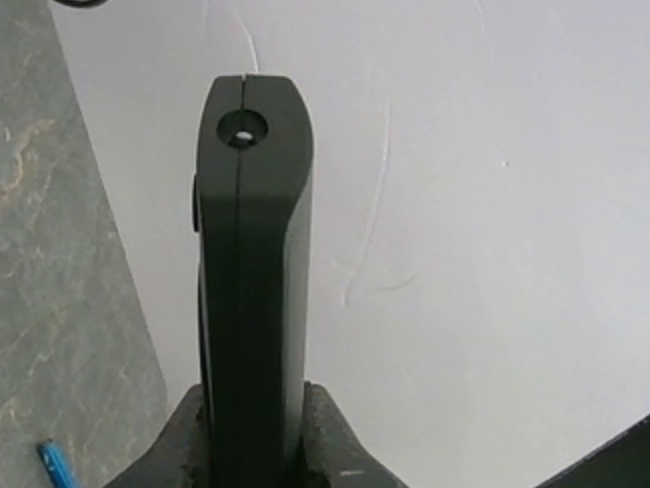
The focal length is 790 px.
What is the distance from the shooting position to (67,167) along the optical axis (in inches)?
25.23

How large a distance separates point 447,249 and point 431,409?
0.164m

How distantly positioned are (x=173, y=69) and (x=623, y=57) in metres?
0.421

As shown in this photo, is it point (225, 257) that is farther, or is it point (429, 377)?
point (429, 377)

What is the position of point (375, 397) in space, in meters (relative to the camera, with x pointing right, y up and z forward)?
(0.050, -0.157, 0.796)

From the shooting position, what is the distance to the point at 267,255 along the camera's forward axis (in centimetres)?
8.3

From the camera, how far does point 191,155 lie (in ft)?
2.497

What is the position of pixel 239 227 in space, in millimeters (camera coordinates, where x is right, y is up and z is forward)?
(-9, 2, 82)

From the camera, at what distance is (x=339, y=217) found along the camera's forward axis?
0.775 metres

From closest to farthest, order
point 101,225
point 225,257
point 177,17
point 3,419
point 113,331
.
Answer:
point 225,257 < point 3,419 < point 113,331 < point 101,225 < point 177,17

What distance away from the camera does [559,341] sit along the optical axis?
2.598 ft

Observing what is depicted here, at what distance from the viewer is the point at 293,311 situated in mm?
89

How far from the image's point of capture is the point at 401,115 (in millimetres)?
767

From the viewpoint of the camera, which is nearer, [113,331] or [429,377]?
[113,331]

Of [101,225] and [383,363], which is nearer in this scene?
[101,225]

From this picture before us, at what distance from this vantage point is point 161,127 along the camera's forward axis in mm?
755

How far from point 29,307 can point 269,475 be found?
1.416 ft

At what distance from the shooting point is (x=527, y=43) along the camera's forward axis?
0.761 metres

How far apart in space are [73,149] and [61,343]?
0.211 meters

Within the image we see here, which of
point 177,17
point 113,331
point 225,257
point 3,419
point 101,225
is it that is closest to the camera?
point 225,257

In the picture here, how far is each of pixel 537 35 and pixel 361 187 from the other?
0.214m

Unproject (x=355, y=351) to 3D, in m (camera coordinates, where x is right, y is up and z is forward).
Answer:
(0.029, -0.109, 0.790)

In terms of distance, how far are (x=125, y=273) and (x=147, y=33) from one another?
0.229 metres
